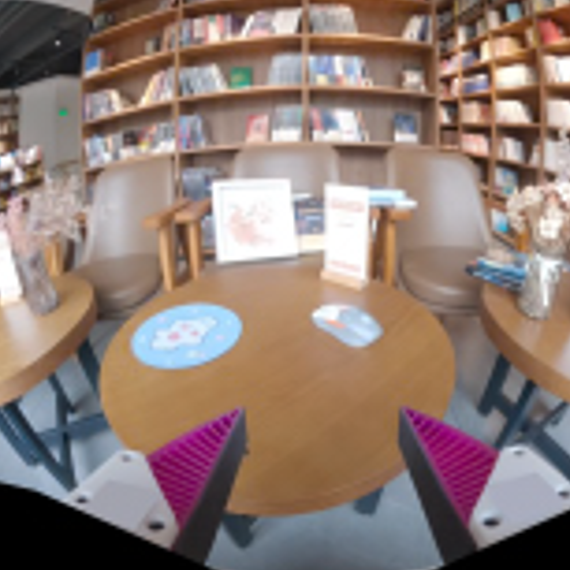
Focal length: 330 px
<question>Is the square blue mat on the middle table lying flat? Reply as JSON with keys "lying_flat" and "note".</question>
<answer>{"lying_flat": true, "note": "the blue mat is round, not square"}</answer>
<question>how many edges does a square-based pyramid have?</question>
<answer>A square-based pyramid has 8 edges.</answer>
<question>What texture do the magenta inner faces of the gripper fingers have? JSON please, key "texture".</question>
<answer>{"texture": "ribbed, with parallel ridges"}</answer>
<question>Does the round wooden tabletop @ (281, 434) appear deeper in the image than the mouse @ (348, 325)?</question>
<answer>No</answer>
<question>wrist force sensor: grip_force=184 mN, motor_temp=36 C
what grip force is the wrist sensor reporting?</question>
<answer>The reported grip force is 184 mN.</answer>
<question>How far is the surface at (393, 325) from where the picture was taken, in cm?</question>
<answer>55.2</answer>
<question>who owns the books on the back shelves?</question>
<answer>Can't tell from the photo.</answer>
